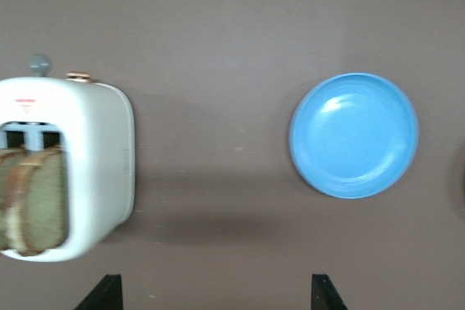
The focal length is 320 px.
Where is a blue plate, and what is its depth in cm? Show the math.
Pixel: (354, 133)
Edge pixels: (289, 135), (417, 135)
Size in pixels = 417 - 289 = 128 px
Actual size ~ 20.1 cm
Distance = focal length * actual size / size in pixels = 320 * 20.1 / 128 = 50.2 cm
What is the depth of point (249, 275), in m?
0.561
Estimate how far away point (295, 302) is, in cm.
56.9
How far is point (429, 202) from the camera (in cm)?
54.3
